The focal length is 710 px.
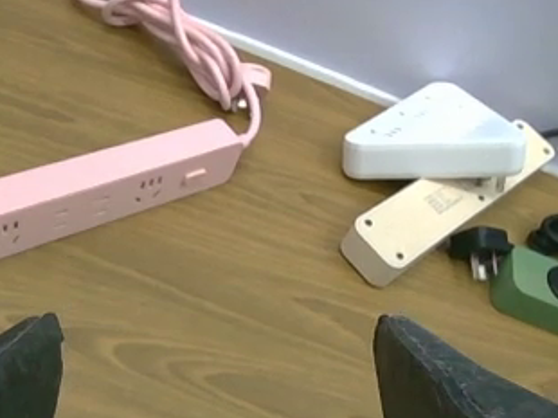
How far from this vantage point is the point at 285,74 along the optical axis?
2.024 feet

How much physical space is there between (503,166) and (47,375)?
462mm

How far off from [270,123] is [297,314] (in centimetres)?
17.4

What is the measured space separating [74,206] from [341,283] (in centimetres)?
19.3

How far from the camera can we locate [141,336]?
1.360 feet

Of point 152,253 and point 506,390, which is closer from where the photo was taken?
point 506,390

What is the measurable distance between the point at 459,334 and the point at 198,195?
0.695ft

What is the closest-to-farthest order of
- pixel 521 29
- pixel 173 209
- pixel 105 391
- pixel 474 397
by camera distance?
1. pixel 474 397
2. pixel 105 391
3. pixel 173 209
4. pixel 521 29

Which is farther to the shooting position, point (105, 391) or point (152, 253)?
point (152, 253)

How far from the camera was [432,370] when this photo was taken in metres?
0.109

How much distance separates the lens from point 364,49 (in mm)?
626

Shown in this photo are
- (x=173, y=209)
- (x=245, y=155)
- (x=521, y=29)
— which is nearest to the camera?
(x=173, y=209)

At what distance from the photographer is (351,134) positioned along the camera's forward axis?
0.551 metres

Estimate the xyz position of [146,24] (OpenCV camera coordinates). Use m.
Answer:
(-0.105, -0.145, 0.560)

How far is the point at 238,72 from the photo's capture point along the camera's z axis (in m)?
0.527

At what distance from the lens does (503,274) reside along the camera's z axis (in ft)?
1.747

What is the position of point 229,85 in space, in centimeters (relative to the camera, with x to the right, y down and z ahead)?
(-3.8, -9.2, 53.3)

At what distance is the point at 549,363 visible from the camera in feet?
1.717

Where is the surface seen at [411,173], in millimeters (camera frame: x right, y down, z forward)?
(101, -26, 547)

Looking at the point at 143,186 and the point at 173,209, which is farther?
the point at 173,209

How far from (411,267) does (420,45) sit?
0.665 ft

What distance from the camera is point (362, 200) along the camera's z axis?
1.824 ft

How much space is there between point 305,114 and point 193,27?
0.118 m
